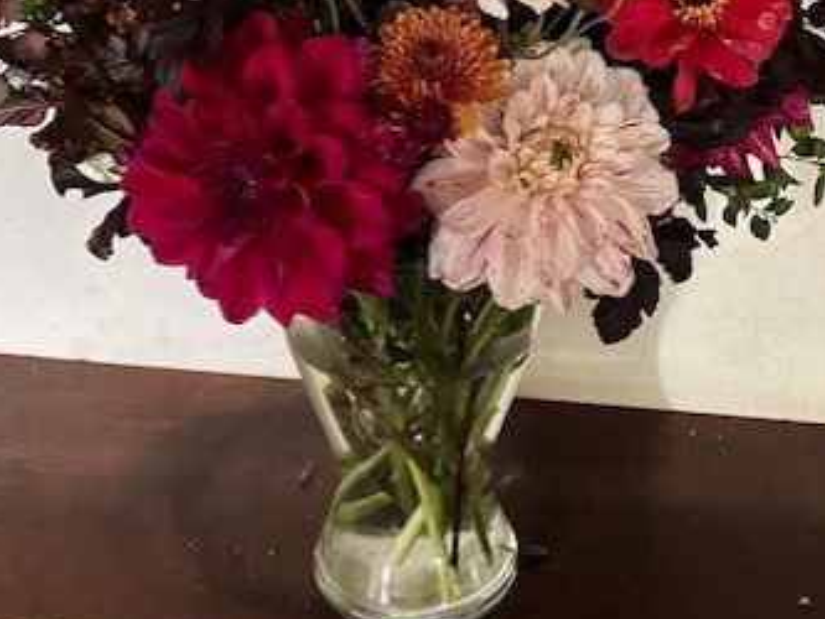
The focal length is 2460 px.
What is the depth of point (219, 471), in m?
1.557
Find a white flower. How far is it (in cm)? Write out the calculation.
Pixel: (551, 184)
Edge pixels: (469, 288), (635, 70)
Apparent size = sqrt((635 - 469)^2 + (288 - 70)^2) = 274 px
Actual size ≈ 13.2 cm
Distance from the camera = focal length * actual size / apparent size = 2460 * 13.2 / 274 = 118.5 cm
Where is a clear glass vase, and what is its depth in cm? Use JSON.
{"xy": [414, 451], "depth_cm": 133.1}
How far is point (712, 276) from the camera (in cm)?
160.0
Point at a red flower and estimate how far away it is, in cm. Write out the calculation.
Pixel: (273, 177)
Edge pixels: (241, 25), (303, 313)
Apparent size = sqrt((303 - 241)^2 + (313 - 25)^2) = 295 px
Actual size ≈ 13.8 cm
Distance from the camera = focal length * actual size / apparent size = 2460 * 13.8 / 295 = 115.1 cm
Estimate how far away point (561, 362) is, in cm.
163.8
